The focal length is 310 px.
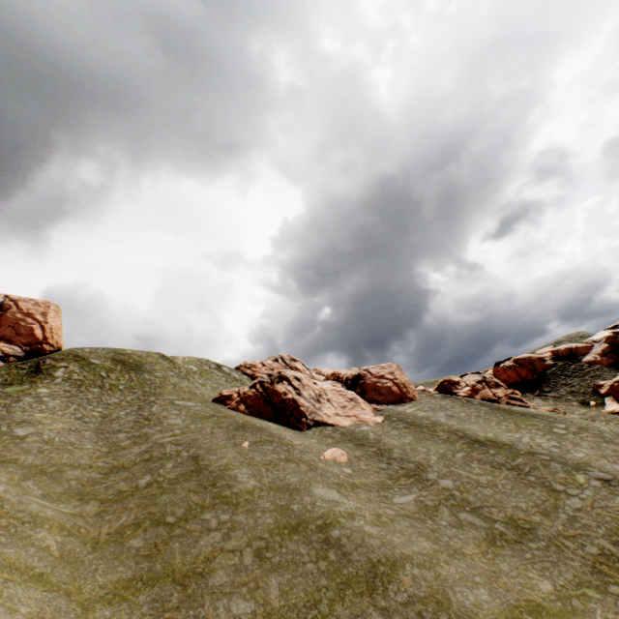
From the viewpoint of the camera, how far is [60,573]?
448 inches

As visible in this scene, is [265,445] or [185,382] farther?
[185,382]

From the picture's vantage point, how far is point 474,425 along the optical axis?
2944 centimetres

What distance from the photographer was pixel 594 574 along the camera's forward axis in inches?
531

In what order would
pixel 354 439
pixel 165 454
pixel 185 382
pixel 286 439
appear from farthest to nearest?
pixel 185 382
pixel 354 439
pixel 286 439
pixel 165 454

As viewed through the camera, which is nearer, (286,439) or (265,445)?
(265,445)

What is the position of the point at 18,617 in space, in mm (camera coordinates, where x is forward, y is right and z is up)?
(9062, -8510, -9020)

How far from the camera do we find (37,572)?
10914 millimetres

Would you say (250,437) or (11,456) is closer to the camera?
(11,456)

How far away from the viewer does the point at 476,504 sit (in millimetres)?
18297

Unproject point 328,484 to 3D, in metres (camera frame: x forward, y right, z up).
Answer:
(19.25, 1.17, -10.86)

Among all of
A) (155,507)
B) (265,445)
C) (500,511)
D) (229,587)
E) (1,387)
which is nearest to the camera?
(229,587)

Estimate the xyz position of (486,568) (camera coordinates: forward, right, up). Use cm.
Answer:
(1372, 787, -1147)

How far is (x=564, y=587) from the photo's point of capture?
42.1ft

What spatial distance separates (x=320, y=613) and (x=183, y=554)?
242 inches

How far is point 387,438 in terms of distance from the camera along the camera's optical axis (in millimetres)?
27609

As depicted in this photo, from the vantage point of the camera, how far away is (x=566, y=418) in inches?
1232

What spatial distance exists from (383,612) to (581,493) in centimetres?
1563

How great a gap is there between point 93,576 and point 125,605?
2033mm

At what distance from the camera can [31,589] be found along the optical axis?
10.2 meters

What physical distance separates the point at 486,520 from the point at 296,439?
14.4 metres

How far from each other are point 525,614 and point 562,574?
3.85m

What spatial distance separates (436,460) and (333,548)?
12934 millimetres
